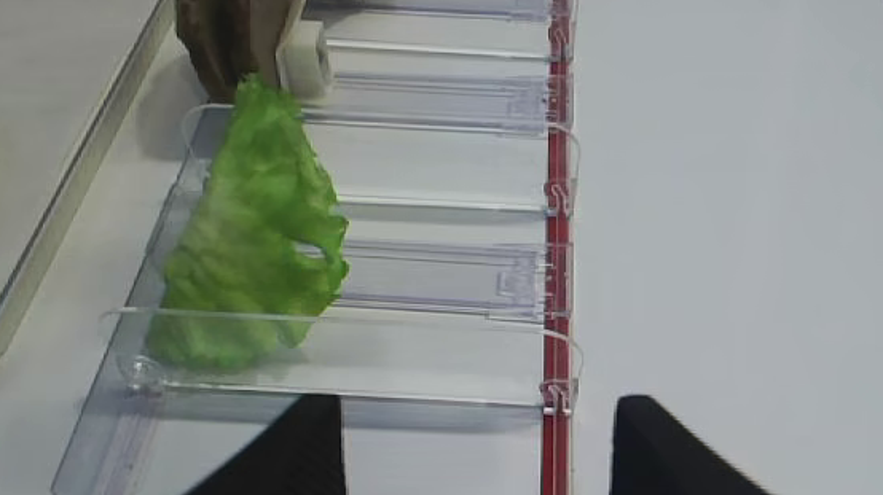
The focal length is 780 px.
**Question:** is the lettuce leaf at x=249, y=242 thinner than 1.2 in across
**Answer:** no

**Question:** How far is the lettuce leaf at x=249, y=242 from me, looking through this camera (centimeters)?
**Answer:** Estimated at 29.2 cm.

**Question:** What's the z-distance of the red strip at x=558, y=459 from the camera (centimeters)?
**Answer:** Approximately 29.9 cm.

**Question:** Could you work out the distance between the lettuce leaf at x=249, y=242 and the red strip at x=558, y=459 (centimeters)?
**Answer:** 14.3 cm or so.

